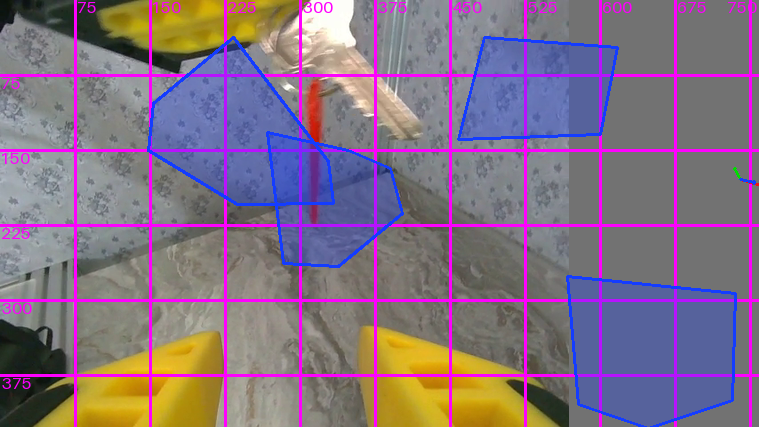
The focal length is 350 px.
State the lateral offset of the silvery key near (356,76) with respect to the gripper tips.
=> 1.7 centimetres right
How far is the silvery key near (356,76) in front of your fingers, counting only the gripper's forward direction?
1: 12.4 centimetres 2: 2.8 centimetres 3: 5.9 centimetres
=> 2
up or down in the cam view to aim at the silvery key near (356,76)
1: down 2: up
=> 2
